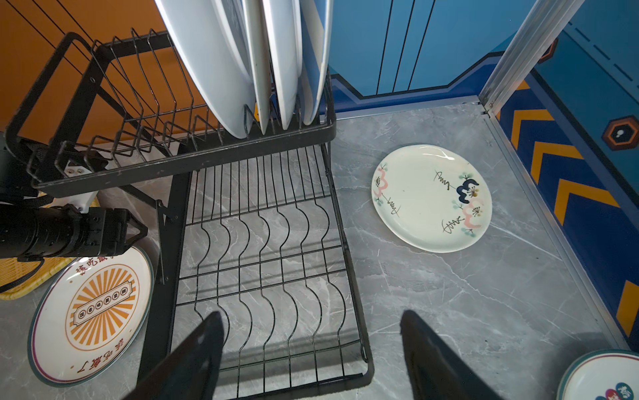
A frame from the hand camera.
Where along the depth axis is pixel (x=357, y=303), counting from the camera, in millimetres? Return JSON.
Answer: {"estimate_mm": 316}
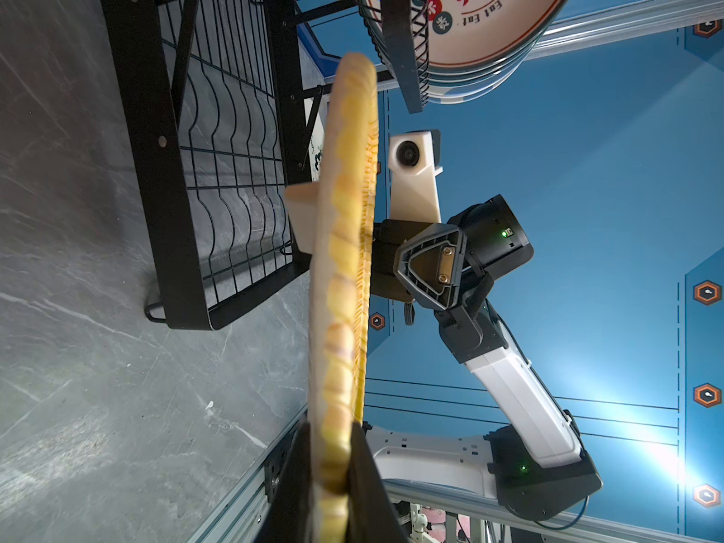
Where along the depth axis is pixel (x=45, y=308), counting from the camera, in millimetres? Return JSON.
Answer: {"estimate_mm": 193}
